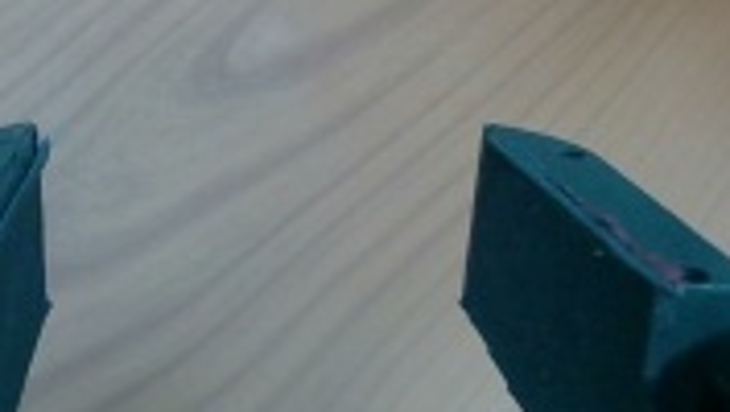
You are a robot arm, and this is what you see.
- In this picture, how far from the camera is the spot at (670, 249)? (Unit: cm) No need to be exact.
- Roughly 8 centimeters.
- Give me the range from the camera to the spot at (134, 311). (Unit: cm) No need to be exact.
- It's about 18 centimeters away.
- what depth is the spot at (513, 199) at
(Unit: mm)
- 98 millimeters from the camera.
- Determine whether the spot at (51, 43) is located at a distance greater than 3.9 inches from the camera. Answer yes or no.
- Yes.
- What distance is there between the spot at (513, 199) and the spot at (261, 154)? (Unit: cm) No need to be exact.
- Somewhere around 11 centimeters.
